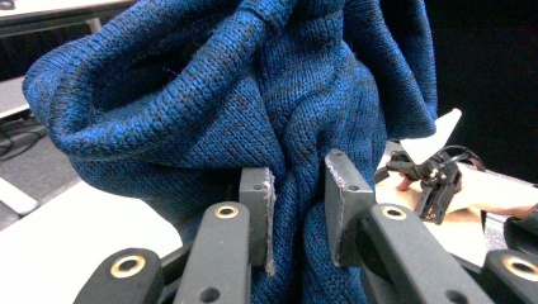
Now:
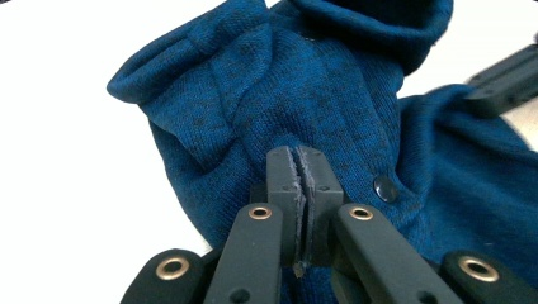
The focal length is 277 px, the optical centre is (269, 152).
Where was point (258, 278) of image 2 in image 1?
on the gripper
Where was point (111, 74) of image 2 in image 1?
[151, 232]
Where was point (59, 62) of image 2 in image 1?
[117, 229]
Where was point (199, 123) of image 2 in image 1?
moved
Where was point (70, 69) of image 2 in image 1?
[125, 232]
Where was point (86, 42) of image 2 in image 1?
[130, 213]
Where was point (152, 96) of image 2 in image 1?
moved
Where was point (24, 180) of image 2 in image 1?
out of view
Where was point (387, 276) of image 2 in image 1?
on the gripper
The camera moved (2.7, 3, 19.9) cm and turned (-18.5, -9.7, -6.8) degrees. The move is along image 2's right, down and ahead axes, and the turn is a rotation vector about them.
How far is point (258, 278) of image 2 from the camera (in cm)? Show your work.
Same point in image 1: it moves with the camera, so can't triangulate
Depth ≈ 5.1 cm
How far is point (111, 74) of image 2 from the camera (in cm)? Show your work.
Same point in image 1: (151, 232)
Lens distortion: small
Corrected for the turn = (151, 232) rotated by (18.5, 9.7, 6.8) degrees = (203, 128)
Parallax in x = 203 − 111 = 92 px
Pixels from centre = 203 − 269 = -66 px
Depth = (focal length × move right − pixels from centre × move ahead) / parallax = (277 × 2.7 − (-66) × 19.9) / 92 = (747.9 − (-1313.4)) / 92 = 2061.3 / 92 = 22.4 cm
